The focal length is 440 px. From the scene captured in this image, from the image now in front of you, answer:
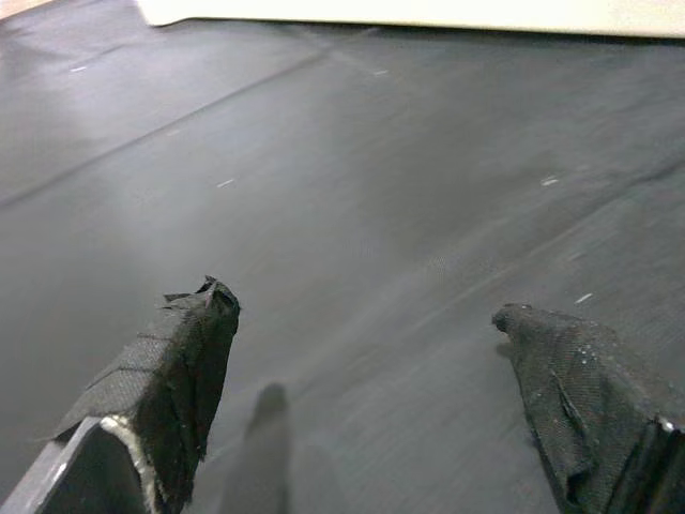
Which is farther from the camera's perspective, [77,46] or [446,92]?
[77,46]

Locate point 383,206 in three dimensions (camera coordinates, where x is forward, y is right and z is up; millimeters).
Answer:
(181, 17, 20)

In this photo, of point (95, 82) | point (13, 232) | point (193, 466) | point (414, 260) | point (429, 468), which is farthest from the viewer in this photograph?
point (95, 82)

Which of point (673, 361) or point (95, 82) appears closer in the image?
point (673, 361)

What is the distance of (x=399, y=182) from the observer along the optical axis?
189 mm

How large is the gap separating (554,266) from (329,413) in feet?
0.29

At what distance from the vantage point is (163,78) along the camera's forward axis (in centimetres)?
33.0

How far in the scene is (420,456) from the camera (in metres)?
0.11

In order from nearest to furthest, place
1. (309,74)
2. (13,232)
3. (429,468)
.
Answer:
1. (429,468)
2. (13,232)
3. (309,74)

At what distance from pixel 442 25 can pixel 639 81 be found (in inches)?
4.46

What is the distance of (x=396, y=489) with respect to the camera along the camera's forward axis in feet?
0.35

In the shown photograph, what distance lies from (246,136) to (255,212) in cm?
7.0

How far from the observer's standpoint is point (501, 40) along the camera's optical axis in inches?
9.85

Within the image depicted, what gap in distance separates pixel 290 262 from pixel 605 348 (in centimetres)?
11.8

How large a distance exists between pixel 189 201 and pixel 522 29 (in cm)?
19.9

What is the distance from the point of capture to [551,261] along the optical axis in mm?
144

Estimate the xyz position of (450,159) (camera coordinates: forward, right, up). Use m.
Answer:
(0.192, 0.047, 0.042)

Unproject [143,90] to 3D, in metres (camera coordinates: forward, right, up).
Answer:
(0.321, -0.149, 0.122)

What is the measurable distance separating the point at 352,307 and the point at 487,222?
0.06m

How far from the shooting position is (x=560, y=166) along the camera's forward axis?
173mm

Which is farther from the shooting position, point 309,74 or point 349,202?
point 309,74

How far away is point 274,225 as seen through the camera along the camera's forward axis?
187 mm

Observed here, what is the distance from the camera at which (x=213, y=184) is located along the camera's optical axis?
219 mm
